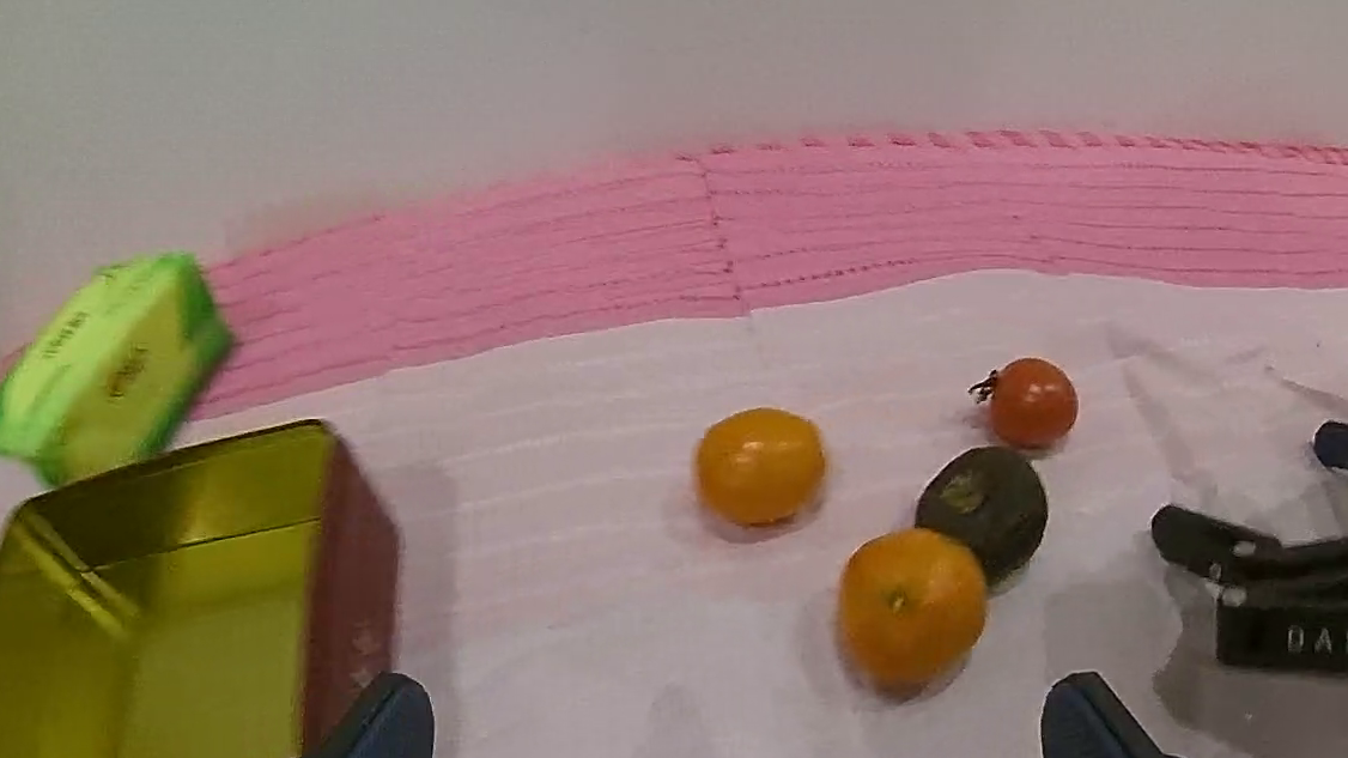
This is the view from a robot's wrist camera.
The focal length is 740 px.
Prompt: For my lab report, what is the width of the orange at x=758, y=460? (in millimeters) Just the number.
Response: 38

